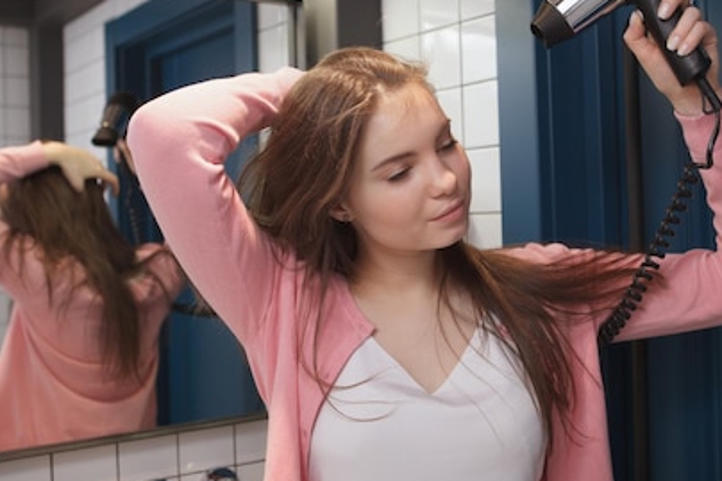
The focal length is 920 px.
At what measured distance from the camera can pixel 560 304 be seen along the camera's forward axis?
1.32 metres

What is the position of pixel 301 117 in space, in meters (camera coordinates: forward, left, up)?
(1.23, 0.08, 0.17)

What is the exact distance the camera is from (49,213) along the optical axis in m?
1.69

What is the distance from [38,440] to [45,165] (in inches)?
19.4

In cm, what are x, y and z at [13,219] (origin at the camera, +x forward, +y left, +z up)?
(164, 62, 4)

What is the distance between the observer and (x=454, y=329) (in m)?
1.30

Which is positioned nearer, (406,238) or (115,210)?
(406,238)

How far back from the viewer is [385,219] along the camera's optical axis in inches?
47.9

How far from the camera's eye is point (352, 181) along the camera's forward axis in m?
1.22

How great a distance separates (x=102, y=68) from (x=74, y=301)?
1.43ft

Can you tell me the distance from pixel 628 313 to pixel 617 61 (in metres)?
0.52

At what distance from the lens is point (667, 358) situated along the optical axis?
1562 mm

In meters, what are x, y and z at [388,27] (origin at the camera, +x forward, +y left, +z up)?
(1.94, -0.06, 0.45)

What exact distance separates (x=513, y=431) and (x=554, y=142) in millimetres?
564

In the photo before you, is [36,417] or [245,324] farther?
[36,417]

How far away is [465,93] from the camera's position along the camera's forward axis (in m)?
1.74

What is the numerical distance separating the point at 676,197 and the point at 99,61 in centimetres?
107

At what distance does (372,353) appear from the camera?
4.12ft

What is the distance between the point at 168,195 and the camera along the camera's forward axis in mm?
1190

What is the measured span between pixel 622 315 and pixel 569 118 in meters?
0.44
